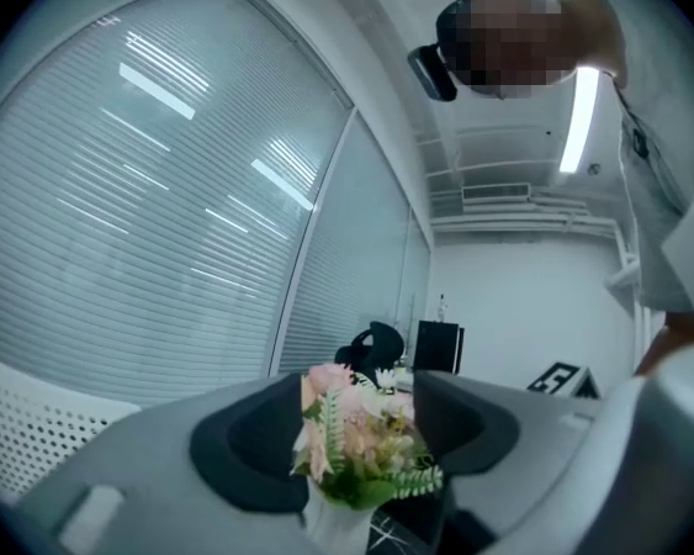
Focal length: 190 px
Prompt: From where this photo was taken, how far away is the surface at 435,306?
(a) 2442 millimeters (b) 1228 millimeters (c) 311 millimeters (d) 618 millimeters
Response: a

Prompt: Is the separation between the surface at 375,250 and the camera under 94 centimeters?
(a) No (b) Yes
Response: a

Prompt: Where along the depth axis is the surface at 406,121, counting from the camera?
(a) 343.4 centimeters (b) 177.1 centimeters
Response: b

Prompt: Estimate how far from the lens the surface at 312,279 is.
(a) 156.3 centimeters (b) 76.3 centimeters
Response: b

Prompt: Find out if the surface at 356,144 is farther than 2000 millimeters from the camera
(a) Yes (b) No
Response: b

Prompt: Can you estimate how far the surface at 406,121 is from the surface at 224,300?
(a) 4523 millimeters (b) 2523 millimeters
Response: b

